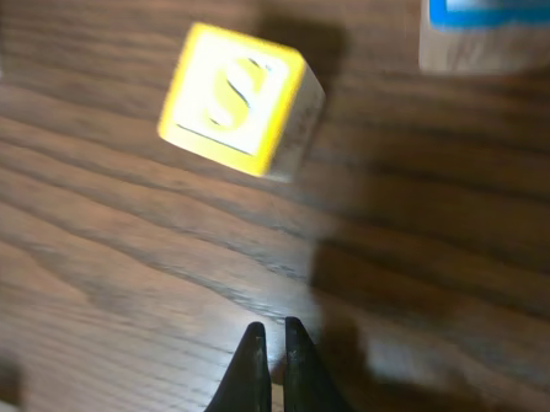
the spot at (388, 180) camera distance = 4.5 in
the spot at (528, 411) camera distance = 4.1 in
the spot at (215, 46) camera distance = 3.8 in
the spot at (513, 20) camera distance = 3.1 in
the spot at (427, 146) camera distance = 4.4 in
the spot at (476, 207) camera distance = 4.2 in
